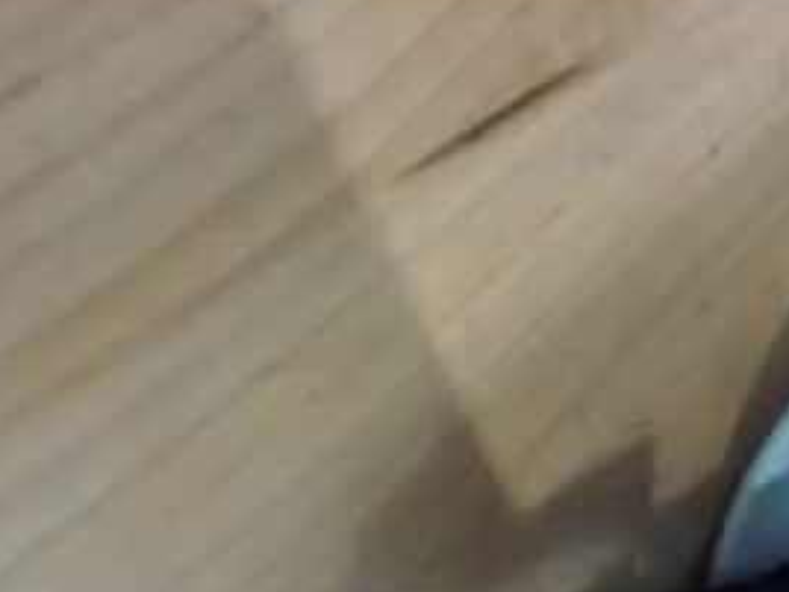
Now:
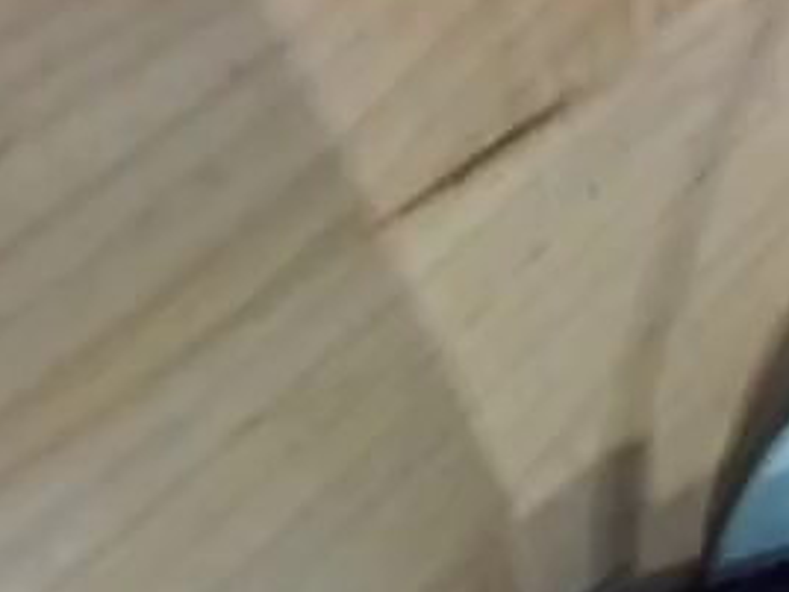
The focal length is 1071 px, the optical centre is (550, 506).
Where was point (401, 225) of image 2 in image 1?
[421, 178]
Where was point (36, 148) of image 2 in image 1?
[69, 79]
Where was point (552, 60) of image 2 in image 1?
[569, 23]
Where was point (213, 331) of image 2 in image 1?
[236, 273]
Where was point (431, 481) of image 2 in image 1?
[447, 439]
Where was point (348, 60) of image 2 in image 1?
[371, 11]
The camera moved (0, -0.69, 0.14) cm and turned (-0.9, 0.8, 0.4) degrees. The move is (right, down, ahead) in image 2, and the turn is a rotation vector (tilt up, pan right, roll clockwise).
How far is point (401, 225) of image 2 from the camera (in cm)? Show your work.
In image 1: (421, 178)
Lens distortion: small
Corrected for the turn = (421, 178) rotated by (0.9, -0.8, -0.4) degrees = (403, 160)
Disparity in y = 160 - 225 = -65 px
Pixels from centre = 160 - 506 = -346 px
Depth = (focal length × move down - pixels from centre × move ahead) / disparity = (1071 × (-0.69) - (-346) × 0.14) / (-65) = (-738.99 - (-48.44)) / (-65) = -690.55 / (-65) = 10.6 cm
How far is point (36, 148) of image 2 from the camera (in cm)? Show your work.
In image 1: (69, 79)
Lens distortion: small
Corrected for the turn = (69, 79) rotated by (0.9, -0.8, -0.4) degrees = (45, 60)
Disparity in y = 60 - 148 = -88 px
Pixels from centre = 60 - 506 = -446 px
Depth = (focal length × move down - pixels from centre × move ahead) / disparity = (1071 × (-0.69) - (-446) × 0.14) / (-88) = (-738.99 - (-62.44)) / (-88) = -676.55 / (-88) = 7.7 cm
